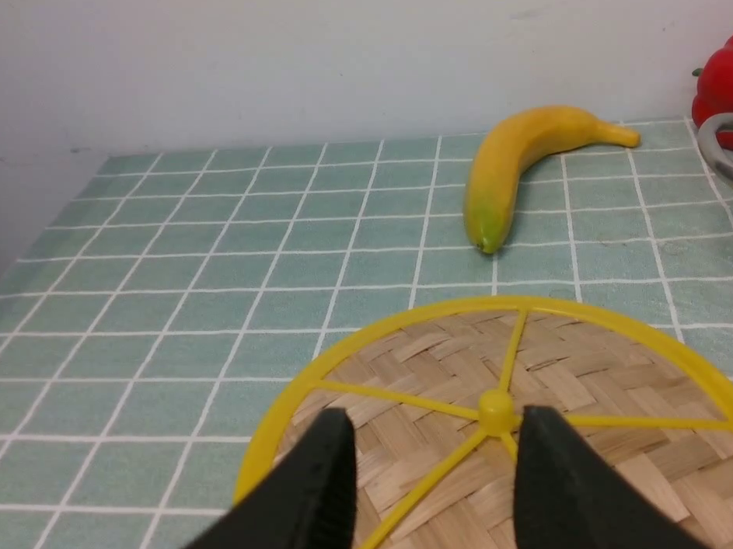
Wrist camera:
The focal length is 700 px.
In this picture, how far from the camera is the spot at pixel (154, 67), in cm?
58.1 centimetres.

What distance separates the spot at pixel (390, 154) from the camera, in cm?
56.3 centimetres.

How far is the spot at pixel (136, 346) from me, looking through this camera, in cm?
40.4 centimetres.

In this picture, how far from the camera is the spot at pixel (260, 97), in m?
0.585 metres.

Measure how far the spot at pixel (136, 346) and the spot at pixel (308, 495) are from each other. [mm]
340 millimetres.

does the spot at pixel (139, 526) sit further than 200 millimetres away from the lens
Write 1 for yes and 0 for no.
1

